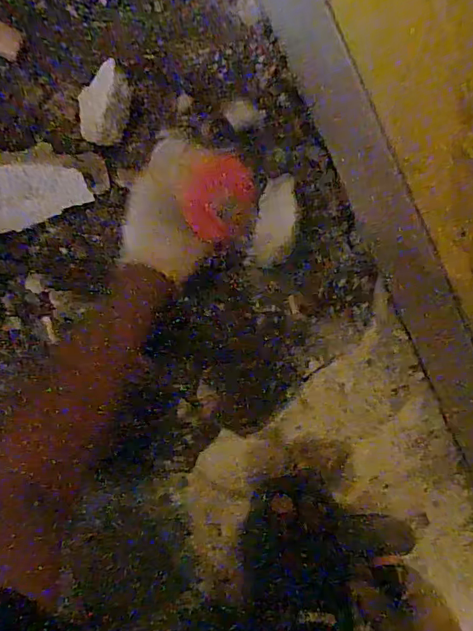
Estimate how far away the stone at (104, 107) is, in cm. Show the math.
Edge pixels: (109, 58), (109, 146)
Physical size ≈ 9.8 cm
Size in pixels = 146 - 58 = 88 px
Focal length ≈ 450 px
Distance = focal length · physical size / size in pixels = 450 · 9.8 / 88 = 50.1 cm
